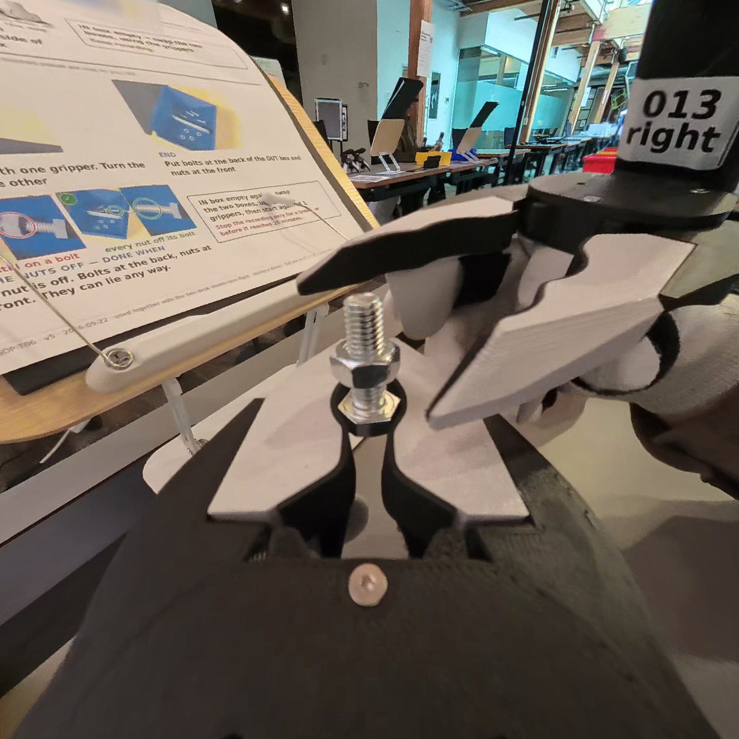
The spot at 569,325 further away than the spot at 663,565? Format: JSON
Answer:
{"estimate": false}
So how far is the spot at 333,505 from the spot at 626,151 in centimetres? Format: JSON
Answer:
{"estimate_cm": 19.1}
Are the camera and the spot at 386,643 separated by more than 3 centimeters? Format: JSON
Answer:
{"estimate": true}
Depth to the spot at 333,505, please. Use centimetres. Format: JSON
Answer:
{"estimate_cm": 7.1}
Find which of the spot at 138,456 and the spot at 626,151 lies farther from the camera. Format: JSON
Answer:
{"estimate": "spot at 138,456"}
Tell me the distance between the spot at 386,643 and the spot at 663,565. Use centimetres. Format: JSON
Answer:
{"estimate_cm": 31.3}
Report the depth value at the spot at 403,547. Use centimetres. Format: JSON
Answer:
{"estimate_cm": 24.9}
